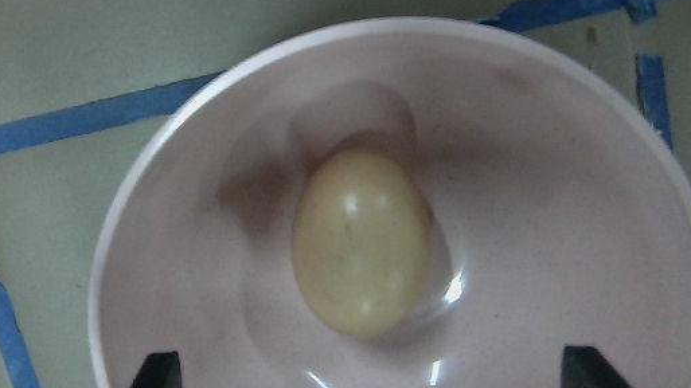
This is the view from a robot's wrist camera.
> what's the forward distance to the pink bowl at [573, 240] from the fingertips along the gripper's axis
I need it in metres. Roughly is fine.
0.03
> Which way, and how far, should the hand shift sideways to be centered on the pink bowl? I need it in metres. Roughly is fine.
0.06 right
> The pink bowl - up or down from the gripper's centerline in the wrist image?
up
